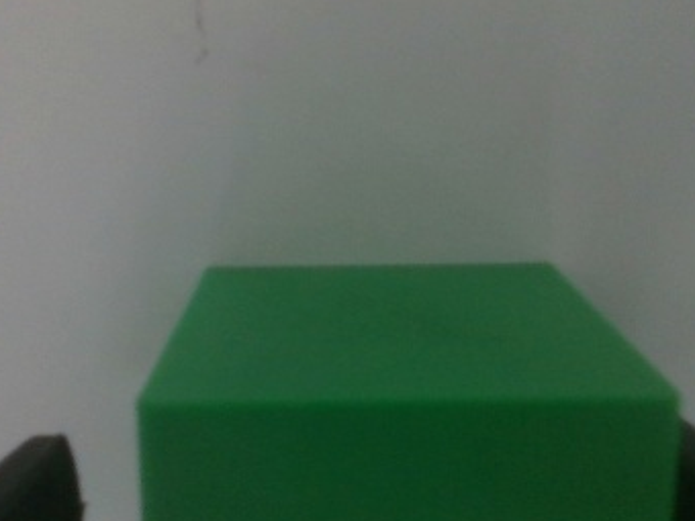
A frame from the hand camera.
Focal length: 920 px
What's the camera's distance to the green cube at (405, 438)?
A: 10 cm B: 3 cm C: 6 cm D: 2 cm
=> A
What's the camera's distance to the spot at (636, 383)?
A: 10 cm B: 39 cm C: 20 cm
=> A
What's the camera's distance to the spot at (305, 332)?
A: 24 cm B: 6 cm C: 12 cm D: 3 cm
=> C
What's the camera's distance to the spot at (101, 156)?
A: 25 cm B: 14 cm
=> B
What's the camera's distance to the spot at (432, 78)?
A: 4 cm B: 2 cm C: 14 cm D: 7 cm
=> C
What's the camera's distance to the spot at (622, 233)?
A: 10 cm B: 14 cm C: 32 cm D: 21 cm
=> B
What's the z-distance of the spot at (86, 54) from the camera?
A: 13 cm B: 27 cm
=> A
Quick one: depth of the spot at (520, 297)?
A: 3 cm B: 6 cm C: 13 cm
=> C
